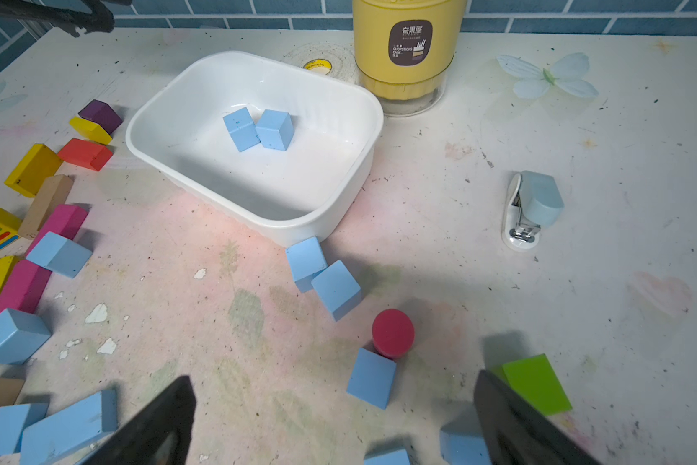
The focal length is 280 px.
Question: If a scanner swept across the photo starting from its right edge, which would it reach first, the blue block at pixel (372, 373) or the green block at pixel (531, 376)?
Answer: The green block

Question: If the red disc were removed, would the number of items to the left of the gripper, from the camera's view, go down?
Answer: No

Question: Would pushing the red disc toward the gripper mean moving it rightward in the camera's view?
Answer: No

Question: Which direction, right or left, would you tug the green block at pixel (531, 376) to get it farther from the middle of the image?
Answer: Right

